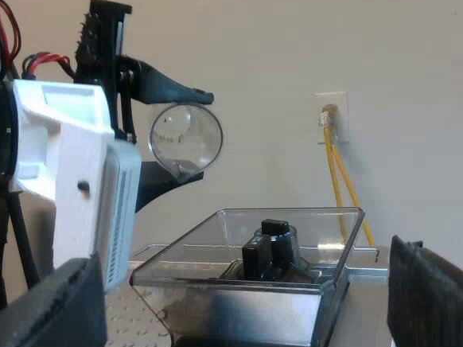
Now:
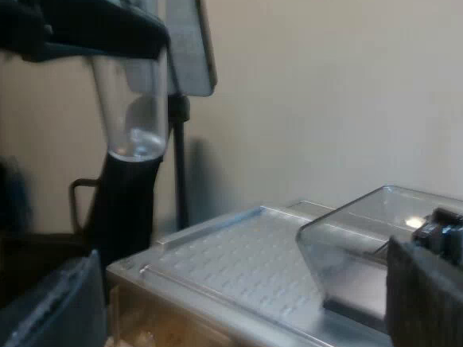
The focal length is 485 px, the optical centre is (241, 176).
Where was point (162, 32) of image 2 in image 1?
moved
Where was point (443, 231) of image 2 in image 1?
[272, 239]
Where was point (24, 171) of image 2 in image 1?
out of view
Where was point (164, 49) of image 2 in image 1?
moved
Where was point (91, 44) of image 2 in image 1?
moved
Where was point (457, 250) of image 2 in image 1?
[289, 254]
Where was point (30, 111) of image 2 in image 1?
out of view
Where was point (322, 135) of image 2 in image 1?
hidden
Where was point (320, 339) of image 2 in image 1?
out of view
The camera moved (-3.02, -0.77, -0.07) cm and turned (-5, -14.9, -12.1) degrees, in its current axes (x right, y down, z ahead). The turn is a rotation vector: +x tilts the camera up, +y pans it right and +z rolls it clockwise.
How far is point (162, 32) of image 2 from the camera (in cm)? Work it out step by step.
In image 1: it moved, so can't triangulate
Depth by eye: about 30.5 cm
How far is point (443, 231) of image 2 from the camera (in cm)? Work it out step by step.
In image 1: (272, 239)
Lens distortion: small
Without the rotation = (272, 239) rotated by (5, 14.9, 12.1) degrees = (392, 217)
Parallax in x = 392 - 443 = -51 px
Pixels from centre = 392 - 241 = 151 px
Depth = (focal length * move right - pixels from centre * move ahead) / parallax = (485 * (-3.02) - 151 * (-0.07)) / (-51) = (-1464.7 - (-10.57)) / (-51) = -1454.13 / (-51) = 28.5 cm
